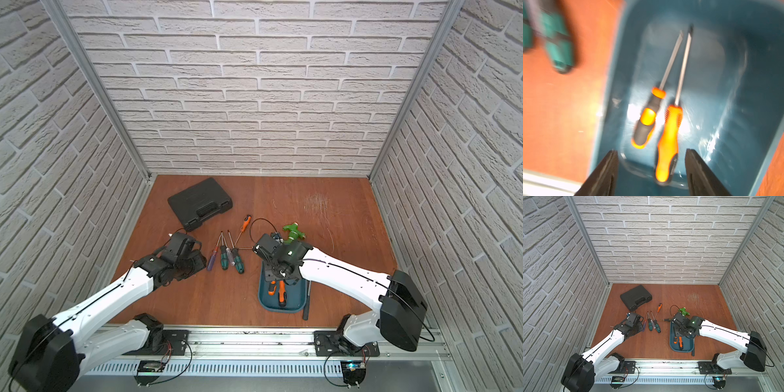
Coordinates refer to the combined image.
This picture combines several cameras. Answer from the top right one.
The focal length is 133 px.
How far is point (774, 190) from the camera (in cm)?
19.8
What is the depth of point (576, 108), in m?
0.202
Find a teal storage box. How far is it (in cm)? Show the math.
Position in the image: (772, 81)
Edges: (607, 81), (783, 132)
Span in pixels = √((783 − 607)² + (132 − 81)²) = 183 px
True span ≈ 16.5 cm
Distance = focal length × true span ÷ span in pixels = 133 × 16.5 ÷ 183 = 12.0 cm
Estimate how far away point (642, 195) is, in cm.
17.8
